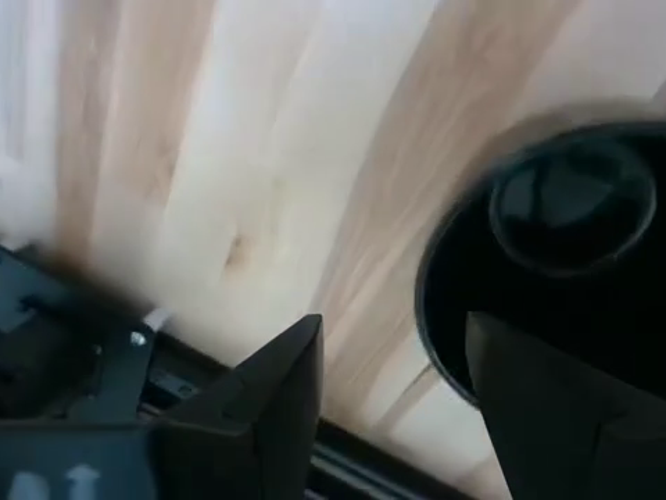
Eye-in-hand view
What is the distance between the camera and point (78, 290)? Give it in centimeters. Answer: I'd say 29.4 cm.
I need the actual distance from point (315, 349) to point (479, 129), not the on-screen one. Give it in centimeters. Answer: approx 14.5 cm
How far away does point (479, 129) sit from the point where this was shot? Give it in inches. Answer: Roughly 7.7 in.
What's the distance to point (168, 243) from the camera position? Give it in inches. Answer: 11.0 in, roughly.
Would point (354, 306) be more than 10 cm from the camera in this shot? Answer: Yes
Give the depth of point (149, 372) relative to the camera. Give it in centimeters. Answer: Maybe 30.4 cm.
